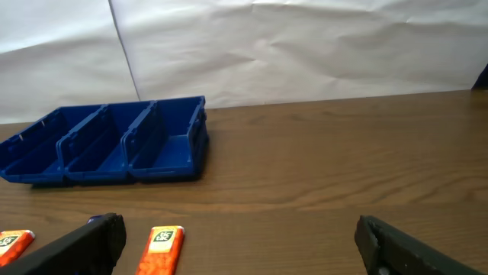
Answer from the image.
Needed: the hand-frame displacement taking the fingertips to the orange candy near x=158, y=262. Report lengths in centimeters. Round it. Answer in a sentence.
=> Shift 9 cm to the left, 16 cm down and 9 cm forward.
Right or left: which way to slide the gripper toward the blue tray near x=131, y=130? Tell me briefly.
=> From what I can see, left.
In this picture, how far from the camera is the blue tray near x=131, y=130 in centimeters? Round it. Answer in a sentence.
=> I'd say 37 cm.
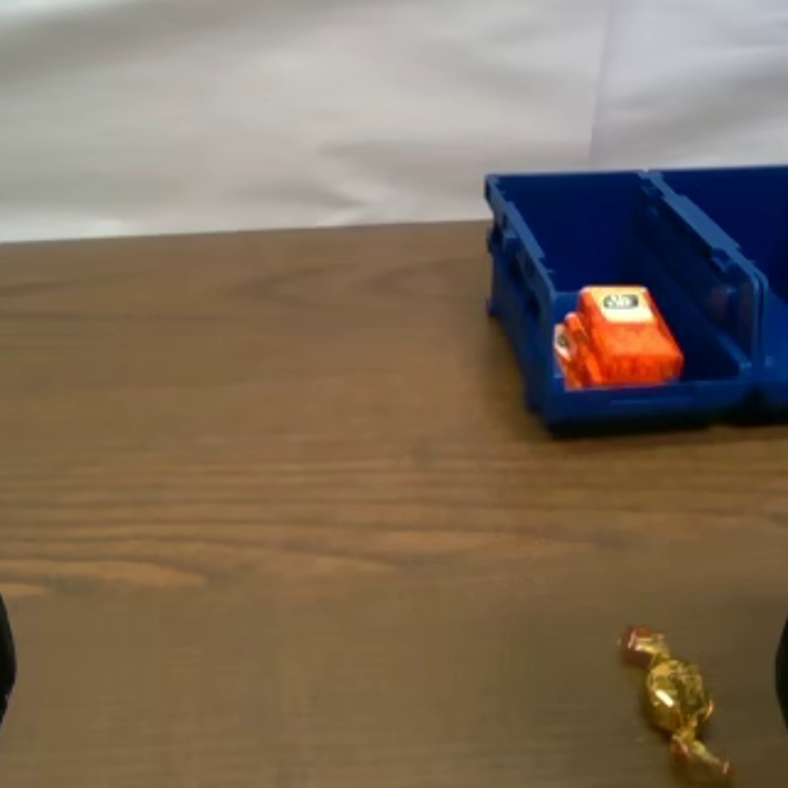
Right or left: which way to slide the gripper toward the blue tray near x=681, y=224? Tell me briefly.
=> From what I can see, right.
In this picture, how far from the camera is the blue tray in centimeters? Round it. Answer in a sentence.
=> I'd say 41 cm.
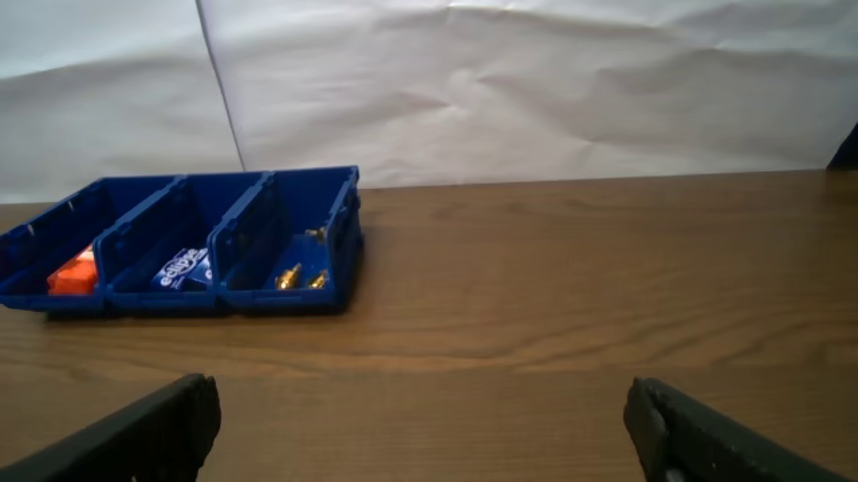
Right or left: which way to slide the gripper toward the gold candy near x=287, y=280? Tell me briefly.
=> From what I can see, left.
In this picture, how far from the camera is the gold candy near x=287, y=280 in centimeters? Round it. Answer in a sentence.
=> I'd say 40 cm.
